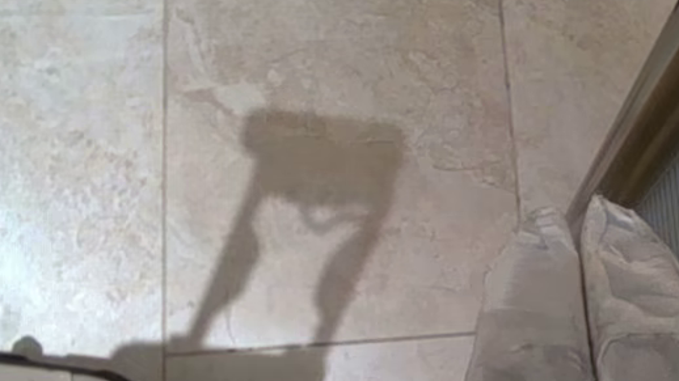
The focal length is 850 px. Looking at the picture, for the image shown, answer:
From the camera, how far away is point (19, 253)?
0.85m

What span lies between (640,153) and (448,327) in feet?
1.24

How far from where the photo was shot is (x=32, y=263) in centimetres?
84.9

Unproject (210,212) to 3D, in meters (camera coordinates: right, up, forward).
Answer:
(-0.119, -0.023, 0.847)

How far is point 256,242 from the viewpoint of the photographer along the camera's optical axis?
83.3cm

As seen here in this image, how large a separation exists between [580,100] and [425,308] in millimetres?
270

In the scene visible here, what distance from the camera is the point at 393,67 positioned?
0.88 m

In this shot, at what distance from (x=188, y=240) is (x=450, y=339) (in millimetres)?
269

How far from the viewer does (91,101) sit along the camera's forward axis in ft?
2.94

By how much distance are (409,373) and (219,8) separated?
1.392 ft

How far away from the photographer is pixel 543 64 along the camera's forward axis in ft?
2.82

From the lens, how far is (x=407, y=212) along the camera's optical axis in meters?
0.83

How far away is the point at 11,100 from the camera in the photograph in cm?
90.4

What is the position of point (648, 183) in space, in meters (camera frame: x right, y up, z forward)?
(0.190, 0.006, 0.491)

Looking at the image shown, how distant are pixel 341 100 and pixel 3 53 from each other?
33.7 centimetres

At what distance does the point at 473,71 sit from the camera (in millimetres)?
865

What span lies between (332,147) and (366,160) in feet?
0.12

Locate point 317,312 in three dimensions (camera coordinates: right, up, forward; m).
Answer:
(-0.018, -0.116, 0.806)
